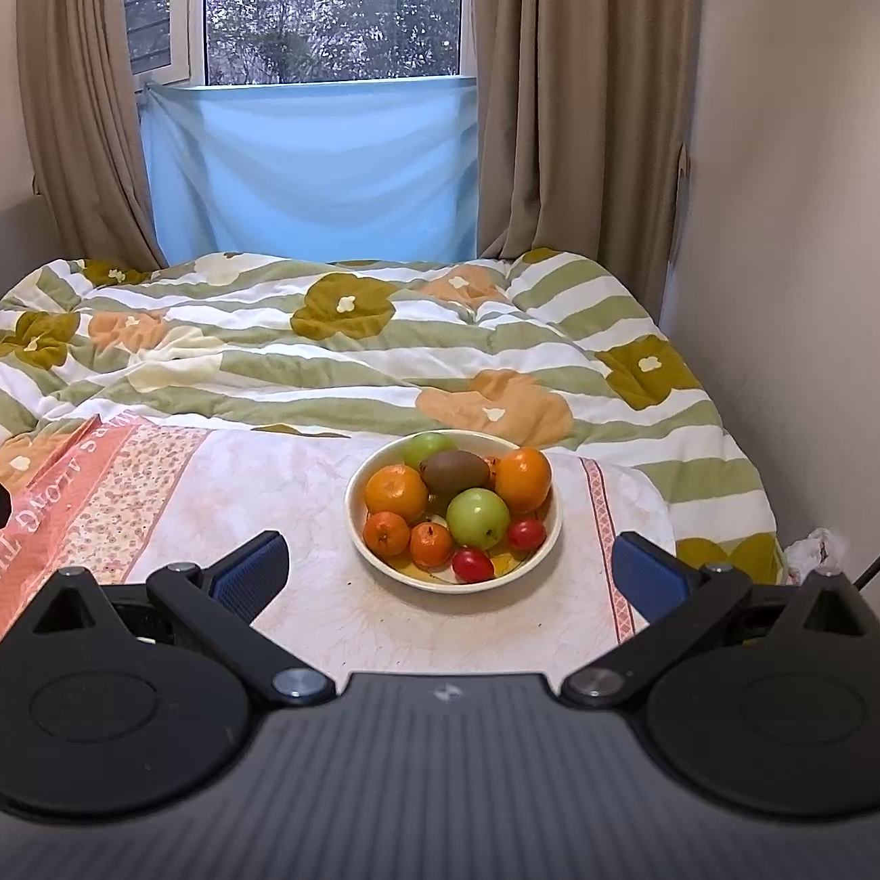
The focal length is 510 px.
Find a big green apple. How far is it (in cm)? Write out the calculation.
Position in the image: (478, 518)
Endpoints: (449, 506), (505, 531)
Apparent span = sqrt((505 - 449)**2 + (531 - 506)**2) = 61 px
Real span ~ 5.4 cm
Distance from the camera = focal length * real span / apparent span = 510 * 5.4 / 61 = 45.1 cm
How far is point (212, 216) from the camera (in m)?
1.543
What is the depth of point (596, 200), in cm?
131.2
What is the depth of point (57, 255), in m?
1.342
